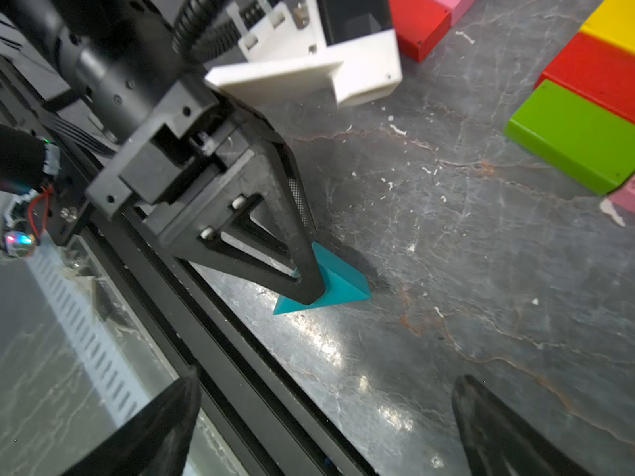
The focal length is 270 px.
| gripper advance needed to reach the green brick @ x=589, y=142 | 0.082 m |
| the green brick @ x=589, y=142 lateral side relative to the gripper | right |
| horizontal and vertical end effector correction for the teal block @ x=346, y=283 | right: 0.010 m / up: 0.001 m |
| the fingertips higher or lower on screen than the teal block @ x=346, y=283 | lower |
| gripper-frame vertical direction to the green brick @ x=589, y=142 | up |
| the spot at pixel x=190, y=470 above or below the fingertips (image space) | below |
